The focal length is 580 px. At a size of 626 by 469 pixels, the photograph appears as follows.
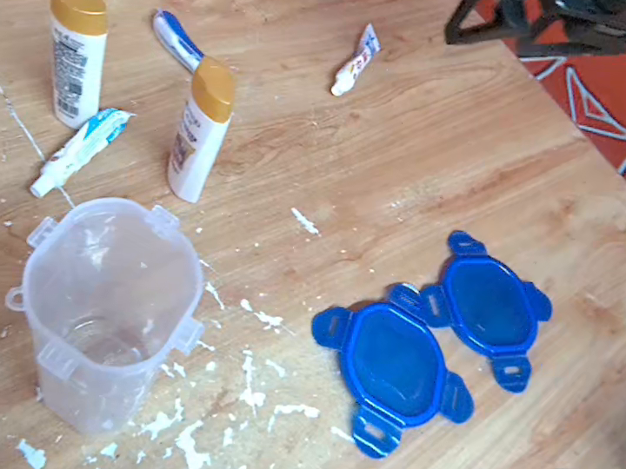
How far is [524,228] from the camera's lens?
58.5cm

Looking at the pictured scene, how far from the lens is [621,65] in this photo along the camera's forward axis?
0.710m

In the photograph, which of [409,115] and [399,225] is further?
[409,115]

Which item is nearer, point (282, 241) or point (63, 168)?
point (63, 168)

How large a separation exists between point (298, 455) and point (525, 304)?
24.1 cm

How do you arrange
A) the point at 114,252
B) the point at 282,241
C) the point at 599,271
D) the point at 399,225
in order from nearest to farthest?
the point at 114,252 < the point at 282,241 < the point at 399,225 < the point at 599,271

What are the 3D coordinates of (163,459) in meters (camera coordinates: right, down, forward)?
(-0.095, 0.131, 0.371)

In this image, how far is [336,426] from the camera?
42.4 centimetres

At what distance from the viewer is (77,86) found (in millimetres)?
412

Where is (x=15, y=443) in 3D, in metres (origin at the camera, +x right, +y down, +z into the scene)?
(-0.178, 0.116, 0.342)

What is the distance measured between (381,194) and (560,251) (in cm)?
18.2

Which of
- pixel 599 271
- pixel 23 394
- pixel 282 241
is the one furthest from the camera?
pixel 599 271

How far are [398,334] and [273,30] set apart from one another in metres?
0.315

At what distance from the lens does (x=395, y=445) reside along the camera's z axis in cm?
42.8

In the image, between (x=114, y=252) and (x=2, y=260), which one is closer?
(x=114, y=252)

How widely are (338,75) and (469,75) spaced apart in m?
0.176

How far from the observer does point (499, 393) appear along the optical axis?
19.20 inches

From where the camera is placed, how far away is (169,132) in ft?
1.596

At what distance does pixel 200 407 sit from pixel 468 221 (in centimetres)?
30.0

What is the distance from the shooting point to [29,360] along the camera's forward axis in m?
0.364

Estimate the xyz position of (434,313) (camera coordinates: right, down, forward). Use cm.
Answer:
(9.5, 5.8, 49.7)

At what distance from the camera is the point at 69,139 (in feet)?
1.464

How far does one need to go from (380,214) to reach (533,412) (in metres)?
0.185
